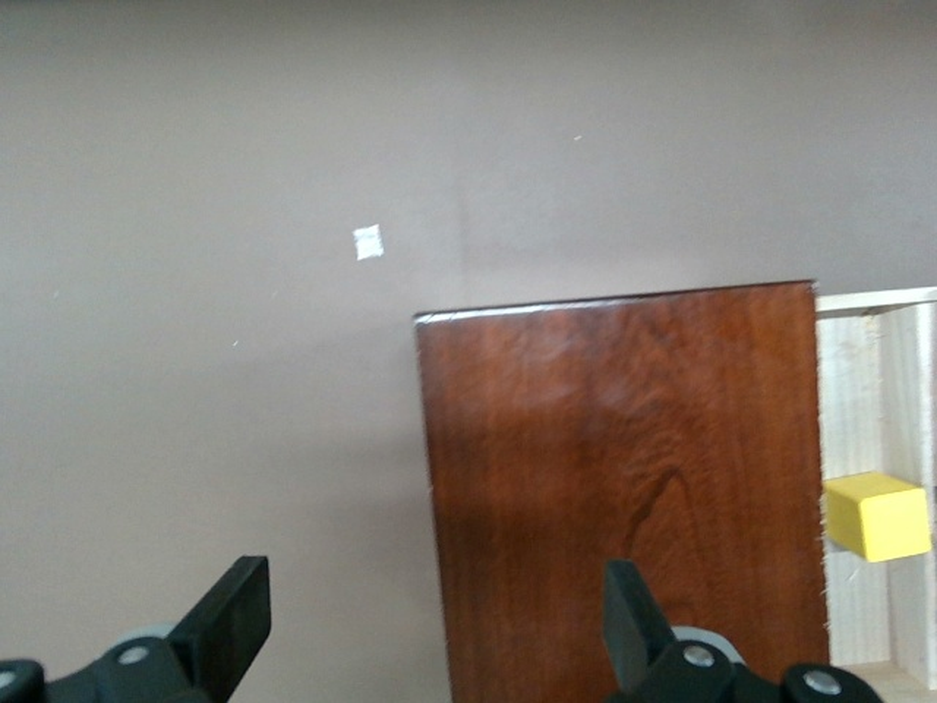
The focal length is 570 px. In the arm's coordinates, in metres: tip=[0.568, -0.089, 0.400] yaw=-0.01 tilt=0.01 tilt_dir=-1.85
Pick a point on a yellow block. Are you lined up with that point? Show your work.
Yellow block: pixel (876, 513)
Spot straight below the gripper: (458, 424)
Gap right in the picture ~ 0.302 m
Gap up in the picture ~ -0.080 m
Picture right, in the arm's axes = (cos(yaw), sin(yaw)) = (cos(-0.01), sin(-0.01)) = (1.000, -0.010)
Picture up, in the arm's axes = (-sin(yaw), cos(yaw)) = (0.010, 1.000)
Move = gap right * picture right + gap up * picture up = 0.302 * (1.000, -0.010) + (-0.080) * (0.010, 1.000) = (0.301, -0.083) m
Target = tip + move = (0.568, -0.089) + (0.301, -0.083) = (0.869, -0.172) m
Length of the move = sqrt(0.301**2 + (-0.083)**2) = 0.312 m
Lined up (within 0.02 m)? 0.312 >= 0.02, so no
